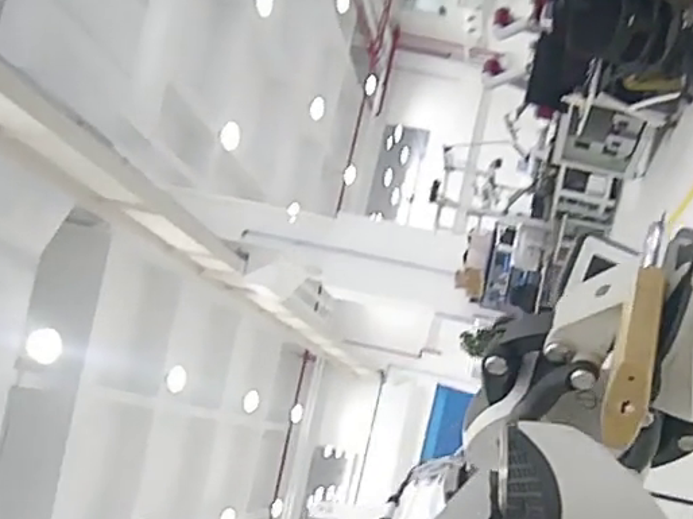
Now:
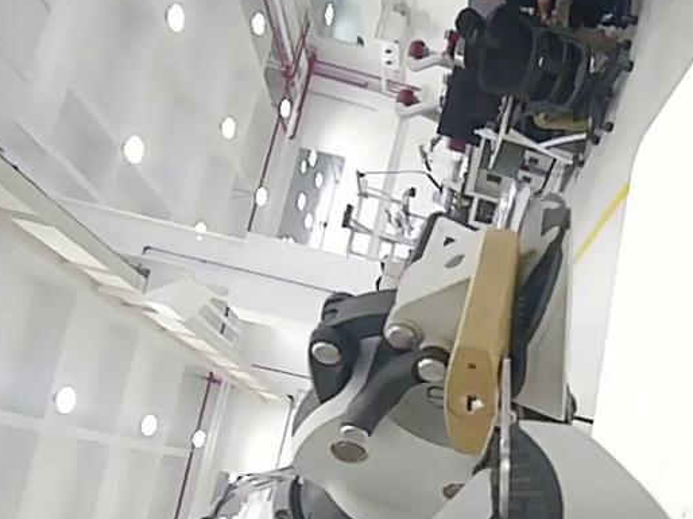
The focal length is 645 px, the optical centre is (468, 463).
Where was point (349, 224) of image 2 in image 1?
[436, 199]
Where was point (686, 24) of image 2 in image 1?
out of view
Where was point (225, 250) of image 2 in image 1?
[318, 229]
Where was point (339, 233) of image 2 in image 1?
[426, 208]
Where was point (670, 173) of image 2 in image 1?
out of view
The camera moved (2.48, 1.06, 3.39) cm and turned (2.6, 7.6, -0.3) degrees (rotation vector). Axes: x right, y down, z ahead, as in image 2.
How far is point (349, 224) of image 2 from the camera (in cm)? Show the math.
In image 1: (436, 199)
Lens distortion: small
Corrected for the turn = (436, 199) rotated by (-2.6, -7.6, 0.3) degrees = (352, 228)
Disparity in y = 228 - 224 = 4 px, too small to triangulate
Depth ~ 611.2 cm
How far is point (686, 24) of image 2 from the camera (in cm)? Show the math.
In image 1: out of view, so can't triangulate
Depth ~ 302.5 cm
